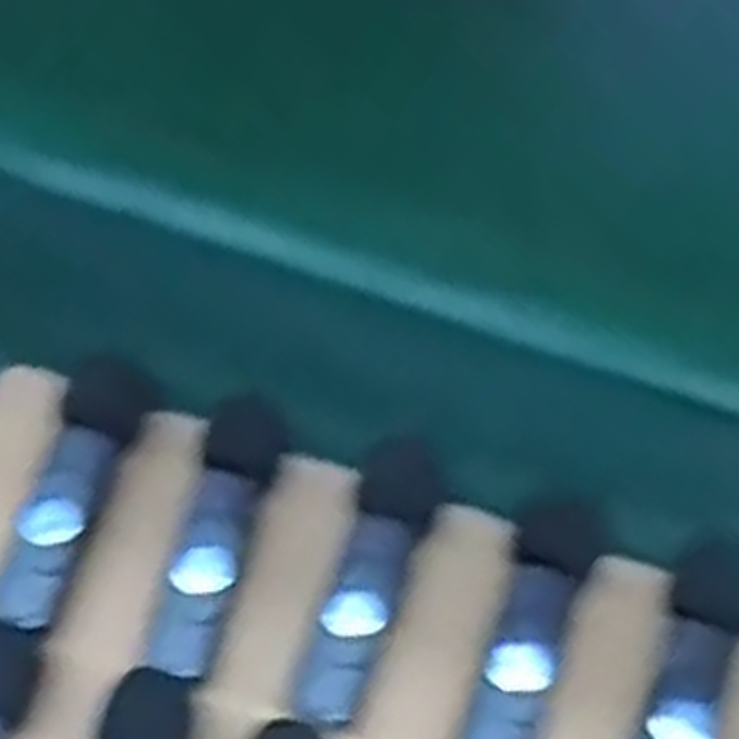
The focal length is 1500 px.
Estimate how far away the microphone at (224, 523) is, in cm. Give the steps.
Edges: (260, 398), (166, 674)
True size across the line of sight ≈ 6.2 cm
Apparent size = √((260 - 166)² + (674 - 398)²) = 292 px
Depth = focal length · true size / apparent size = 1500 · 6.2 / 292 = 31.8 cm
